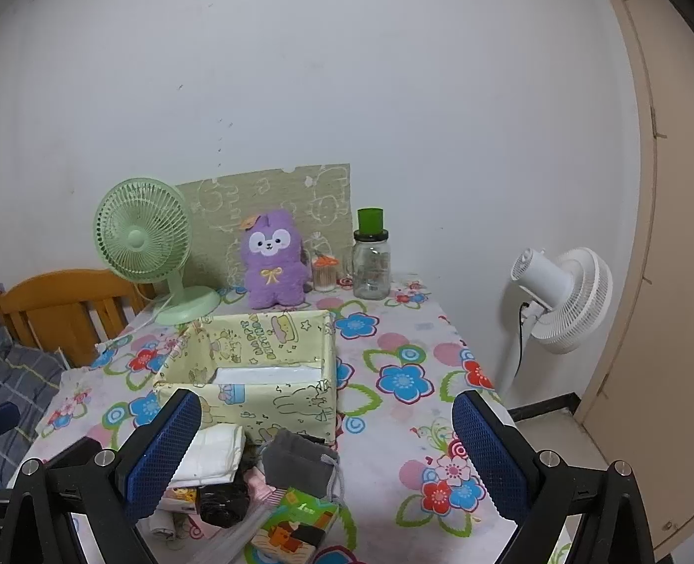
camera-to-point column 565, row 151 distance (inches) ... 26.5
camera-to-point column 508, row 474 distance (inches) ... 2.5
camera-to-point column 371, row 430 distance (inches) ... 12.8
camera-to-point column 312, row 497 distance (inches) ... 8.8
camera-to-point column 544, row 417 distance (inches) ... 42.8
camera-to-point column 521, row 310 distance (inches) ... 26.6
